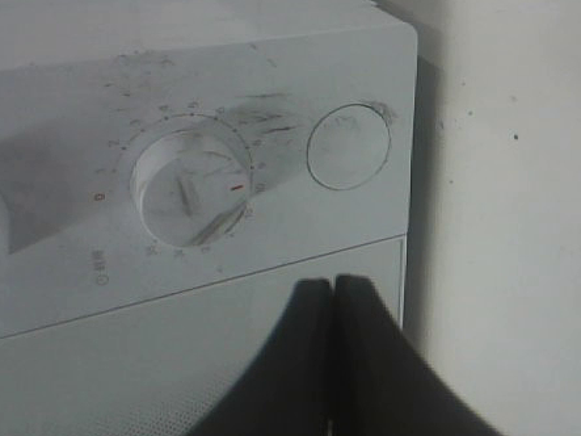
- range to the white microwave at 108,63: 0.204 m
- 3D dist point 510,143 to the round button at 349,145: 0.060 m
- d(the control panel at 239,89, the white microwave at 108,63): 0.043 m
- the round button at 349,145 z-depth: 0.249 m
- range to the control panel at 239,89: 0.223 m
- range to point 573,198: 0.202 m
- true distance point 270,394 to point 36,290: 0.173 m
